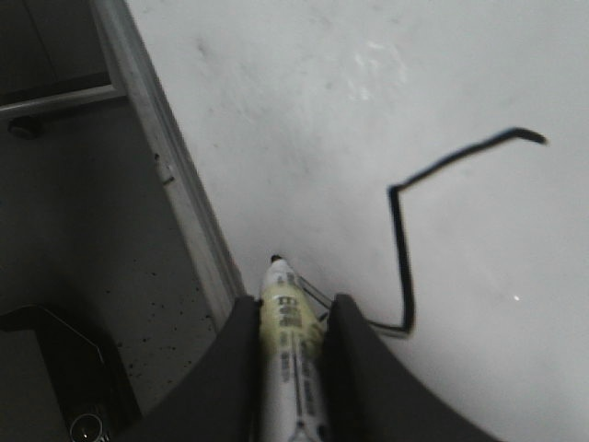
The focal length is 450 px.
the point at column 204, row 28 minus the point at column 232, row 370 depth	5 in
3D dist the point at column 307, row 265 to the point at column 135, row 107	5 in
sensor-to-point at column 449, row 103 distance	6 in
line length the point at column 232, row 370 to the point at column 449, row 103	5 in
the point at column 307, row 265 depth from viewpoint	7 in
